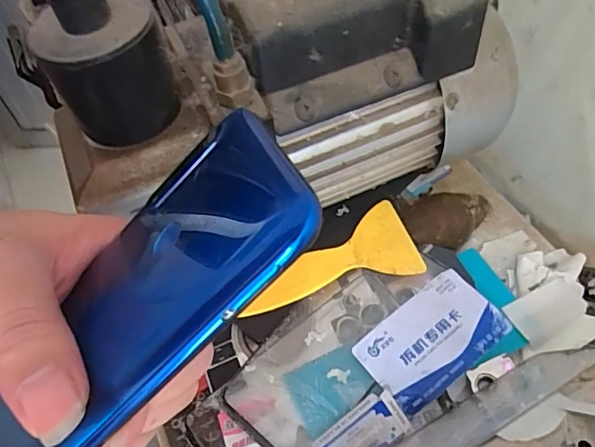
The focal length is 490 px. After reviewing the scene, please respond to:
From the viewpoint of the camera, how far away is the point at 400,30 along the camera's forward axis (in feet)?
0.90

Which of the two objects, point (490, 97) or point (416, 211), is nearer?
point (490, 97)

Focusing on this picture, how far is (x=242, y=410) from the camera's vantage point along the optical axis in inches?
11.48

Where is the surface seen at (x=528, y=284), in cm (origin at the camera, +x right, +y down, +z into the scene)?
(15.7, 4.2, 32.7)

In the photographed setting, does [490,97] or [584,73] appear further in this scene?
[584,73]

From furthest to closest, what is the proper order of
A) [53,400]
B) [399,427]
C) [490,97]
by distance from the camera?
[490,97] > [399,427] > [53,400]

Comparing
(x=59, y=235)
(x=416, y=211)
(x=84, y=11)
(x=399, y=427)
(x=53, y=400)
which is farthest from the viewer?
(x=416, y=211)

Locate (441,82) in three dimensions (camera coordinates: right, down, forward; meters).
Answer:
(0.084, -0.081, 0.288)

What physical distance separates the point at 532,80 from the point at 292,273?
0.846 ft

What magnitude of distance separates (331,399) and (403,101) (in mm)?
183

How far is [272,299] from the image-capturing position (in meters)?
0.31

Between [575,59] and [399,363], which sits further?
[575,59]

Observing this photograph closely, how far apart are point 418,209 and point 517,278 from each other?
0.273 feet

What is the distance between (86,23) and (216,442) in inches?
9.35

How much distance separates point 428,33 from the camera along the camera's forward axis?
0.26 metres

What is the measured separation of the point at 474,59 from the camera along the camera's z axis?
28.9cm

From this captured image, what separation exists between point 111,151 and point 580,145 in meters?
0.35

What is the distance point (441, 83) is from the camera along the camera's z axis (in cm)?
28.9

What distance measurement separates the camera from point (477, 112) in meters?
0.31

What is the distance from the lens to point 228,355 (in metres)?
0.32

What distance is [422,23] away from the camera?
26.3cm

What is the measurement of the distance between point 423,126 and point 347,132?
0.05 m

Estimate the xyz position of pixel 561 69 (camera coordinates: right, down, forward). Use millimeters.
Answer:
(200, -116, 375)
